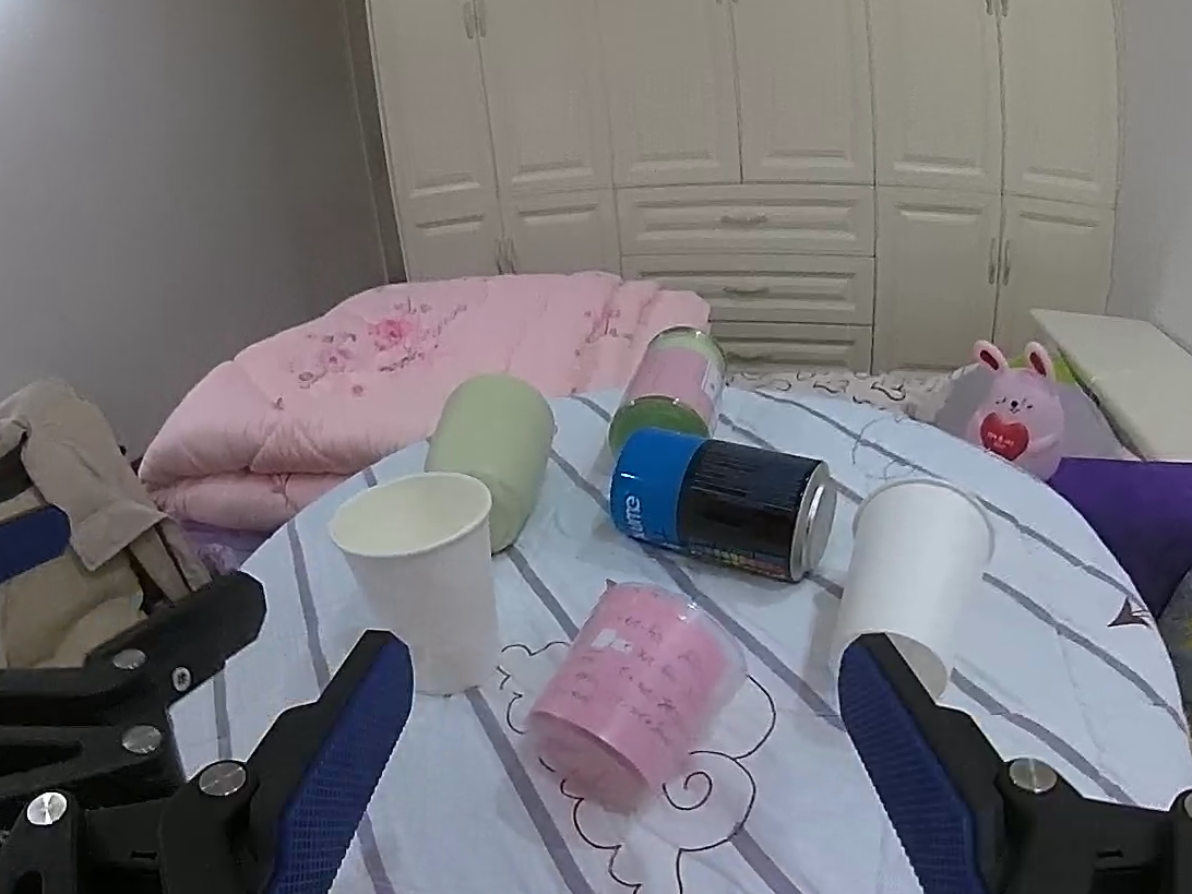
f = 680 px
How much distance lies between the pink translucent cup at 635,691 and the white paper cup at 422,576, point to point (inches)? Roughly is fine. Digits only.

4

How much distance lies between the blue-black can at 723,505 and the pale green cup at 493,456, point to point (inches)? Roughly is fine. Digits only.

5

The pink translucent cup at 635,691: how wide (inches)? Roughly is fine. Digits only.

2

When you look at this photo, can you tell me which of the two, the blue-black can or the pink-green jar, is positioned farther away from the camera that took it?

pink-green jar

